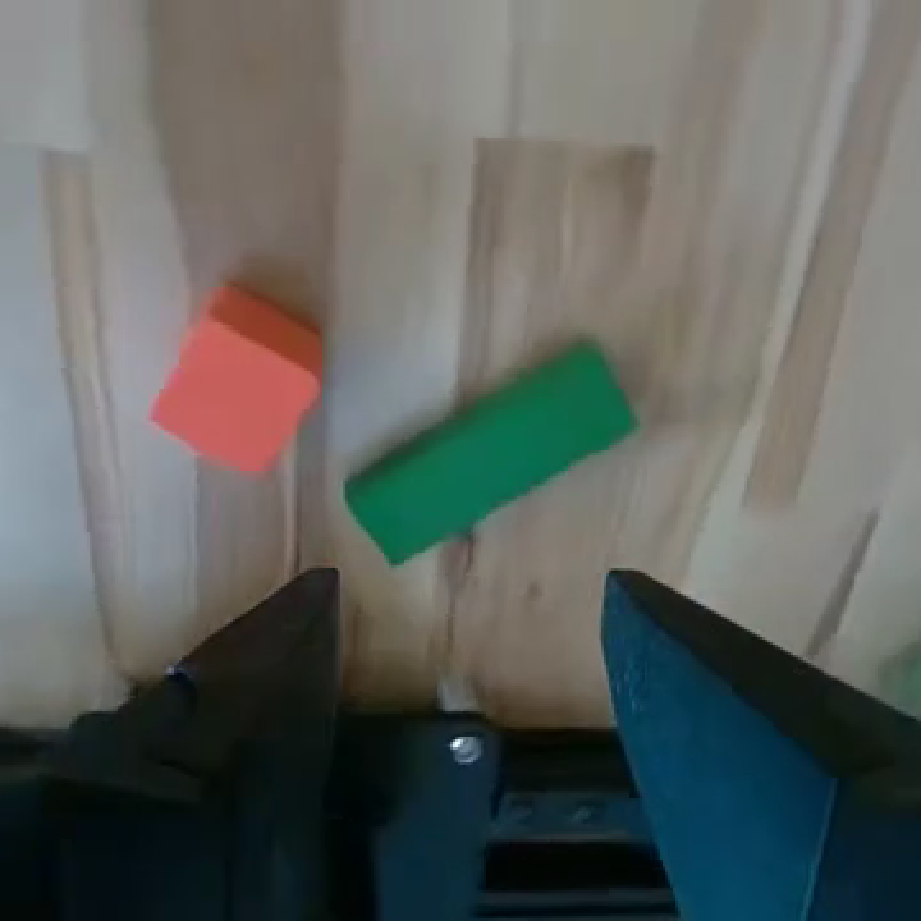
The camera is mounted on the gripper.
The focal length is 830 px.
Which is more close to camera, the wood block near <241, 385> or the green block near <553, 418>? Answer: the wood block
